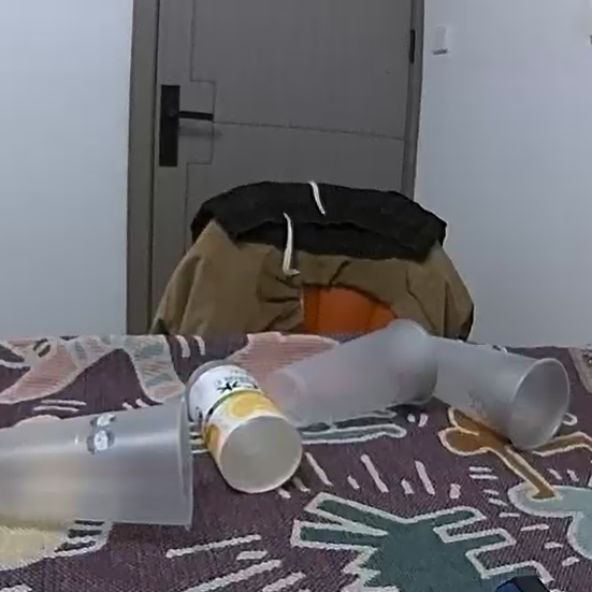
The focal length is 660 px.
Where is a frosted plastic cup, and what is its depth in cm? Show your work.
Location: (115, 466)
Opposite edges: (75, 417), (75, 520)
Size in the image = 520 − 417 = 103 px
Actual size ≈ 6.8 cm
Distance = focal length × actual size / size in the image = 660 × 6.8 / 103 = 43.6 cm
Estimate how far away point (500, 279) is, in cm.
156.7
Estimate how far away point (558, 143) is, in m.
1.282
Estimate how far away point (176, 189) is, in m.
1.862
